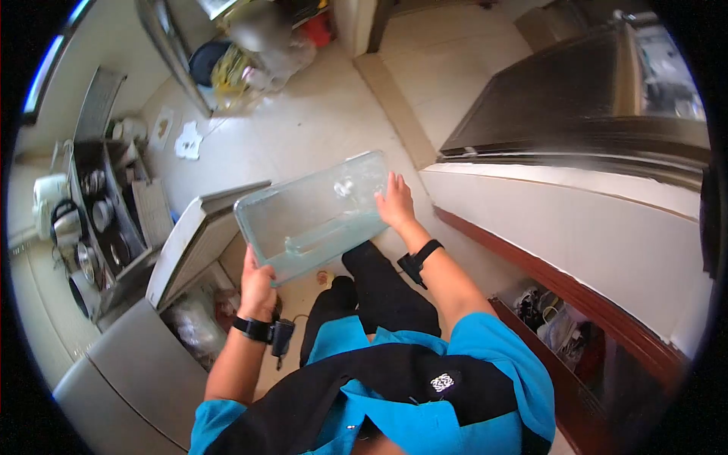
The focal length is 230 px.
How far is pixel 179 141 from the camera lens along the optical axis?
105.1cm

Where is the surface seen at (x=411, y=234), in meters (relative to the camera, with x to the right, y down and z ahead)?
(0.094, 0.025, 0.460)

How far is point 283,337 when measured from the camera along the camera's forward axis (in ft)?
1.173

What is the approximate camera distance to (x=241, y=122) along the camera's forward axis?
1031 millimetres

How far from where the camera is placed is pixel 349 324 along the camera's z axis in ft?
1.602

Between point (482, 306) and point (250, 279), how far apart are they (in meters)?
0.407

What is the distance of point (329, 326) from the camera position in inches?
19.99

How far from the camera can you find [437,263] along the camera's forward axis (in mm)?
406

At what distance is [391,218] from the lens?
1.616 feet

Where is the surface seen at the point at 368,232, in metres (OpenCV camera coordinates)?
(0.009, 0.026, 0.543)

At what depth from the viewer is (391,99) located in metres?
1.081

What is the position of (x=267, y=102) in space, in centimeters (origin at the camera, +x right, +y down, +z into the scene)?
(-50.0, -61.3, 102.0)

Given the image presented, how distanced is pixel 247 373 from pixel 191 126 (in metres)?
1.385

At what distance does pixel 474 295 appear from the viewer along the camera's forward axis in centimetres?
34.2
